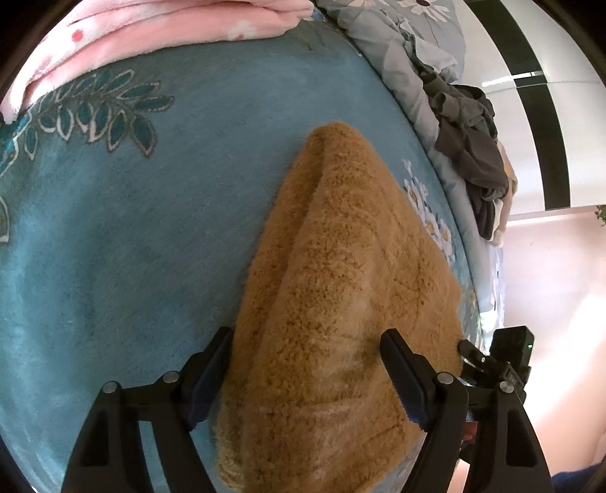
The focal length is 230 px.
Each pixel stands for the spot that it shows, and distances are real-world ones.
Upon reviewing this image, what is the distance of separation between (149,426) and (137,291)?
0.071m

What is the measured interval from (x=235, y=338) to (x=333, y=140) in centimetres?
12.2

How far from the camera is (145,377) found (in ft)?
0.267

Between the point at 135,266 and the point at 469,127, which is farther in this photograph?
the point at 469,127

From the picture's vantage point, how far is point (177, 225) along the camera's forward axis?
0.101 meters

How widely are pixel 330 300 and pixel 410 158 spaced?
33.4 cm

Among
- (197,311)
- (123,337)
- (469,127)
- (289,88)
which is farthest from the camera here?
(469,127)

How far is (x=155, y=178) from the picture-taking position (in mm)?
93

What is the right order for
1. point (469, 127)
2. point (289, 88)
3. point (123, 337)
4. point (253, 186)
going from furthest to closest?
point (469, 127)
point (289, 88)
point (253, 186)
point (123, 337)

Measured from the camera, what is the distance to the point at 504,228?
1.613ft

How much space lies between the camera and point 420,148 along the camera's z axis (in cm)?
35.7

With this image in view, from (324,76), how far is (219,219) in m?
0.212

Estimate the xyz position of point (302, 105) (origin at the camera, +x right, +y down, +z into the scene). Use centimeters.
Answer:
(-0.4, -13.9, 16.7)

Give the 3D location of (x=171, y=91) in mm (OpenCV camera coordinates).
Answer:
(-83, -108, 94)

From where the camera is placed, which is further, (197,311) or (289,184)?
(289,184)

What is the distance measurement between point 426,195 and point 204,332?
37.8cm

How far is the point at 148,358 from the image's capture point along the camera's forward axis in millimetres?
85

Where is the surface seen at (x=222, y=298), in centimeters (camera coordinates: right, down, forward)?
(-4.4, 1.7, 11.5)

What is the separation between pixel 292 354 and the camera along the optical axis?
80mm

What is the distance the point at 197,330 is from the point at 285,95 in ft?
0.608

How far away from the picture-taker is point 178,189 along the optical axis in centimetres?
10.2

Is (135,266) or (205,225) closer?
(135,266)

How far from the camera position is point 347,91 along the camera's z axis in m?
0.220
